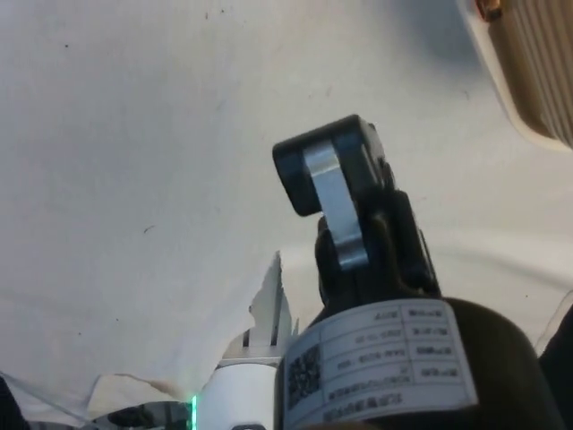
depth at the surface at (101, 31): 44.7 cm
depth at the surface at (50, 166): 53.7 cm
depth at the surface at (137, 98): 49.3 cm
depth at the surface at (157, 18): 44.2 cm
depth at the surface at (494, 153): 56.8 cm
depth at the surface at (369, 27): 46.1 cm
